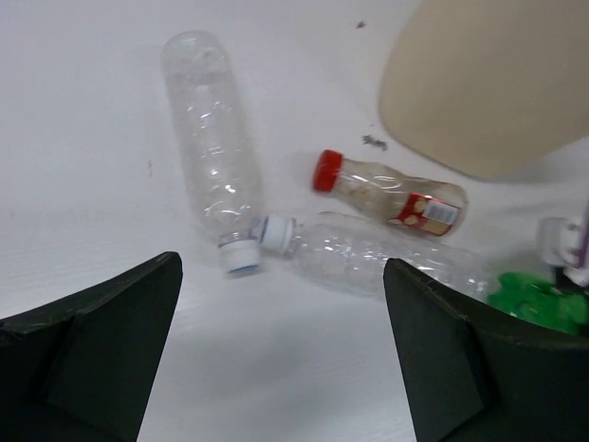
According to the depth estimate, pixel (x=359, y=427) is 314 mm from the camera.
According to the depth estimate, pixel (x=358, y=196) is 356 mm from the camera.
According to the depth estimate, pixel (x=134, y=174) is 325 mm from the camera.
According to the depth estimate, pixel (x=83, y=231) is 299 mm from the camera.
